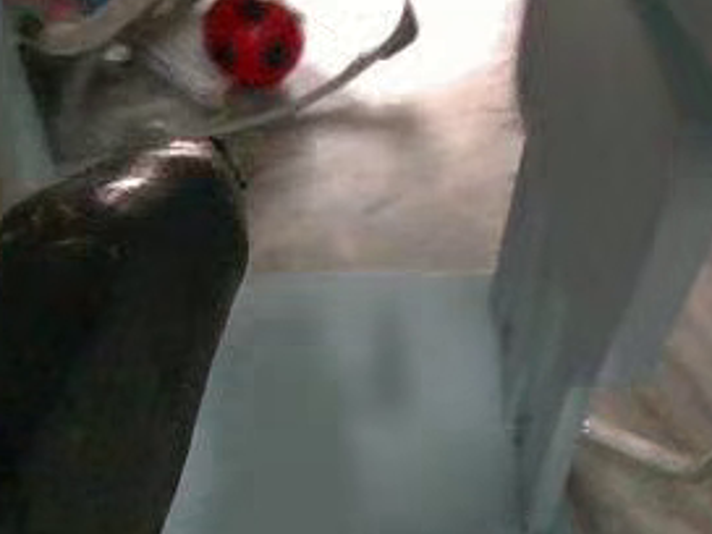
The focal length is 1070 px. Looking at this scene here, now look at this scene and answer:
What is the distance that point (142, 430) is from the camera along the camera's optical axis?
0.081m

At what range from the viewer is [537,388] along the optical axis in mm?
677

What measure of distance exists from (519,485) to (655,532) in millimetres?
326

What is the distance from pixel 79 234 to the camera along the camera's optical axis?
3.09 inches

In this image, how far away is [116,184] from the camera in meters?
0.085

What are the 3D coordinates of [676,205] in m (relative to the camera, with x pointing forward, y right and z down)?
(0.439, 0.136, -0.026)

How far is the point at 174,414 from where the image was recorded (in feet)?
0.292

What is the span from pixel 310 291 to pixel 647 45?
17.41 inches

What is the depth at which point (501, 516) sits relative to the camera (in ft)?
2.254

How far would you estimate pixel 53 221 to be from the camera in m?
0.080

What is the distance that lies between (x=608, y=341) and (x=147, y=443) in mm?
447

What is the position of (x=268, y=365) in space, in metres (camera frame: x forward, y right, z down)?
(0.800, -0.060, 0.068)

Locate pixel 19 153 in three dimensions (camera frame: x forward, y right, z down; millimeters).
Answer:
(1082, -322, -114)

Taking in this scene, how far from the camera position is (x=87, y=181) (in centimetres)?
8.6

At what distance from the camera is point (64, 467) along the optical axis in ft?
0.227
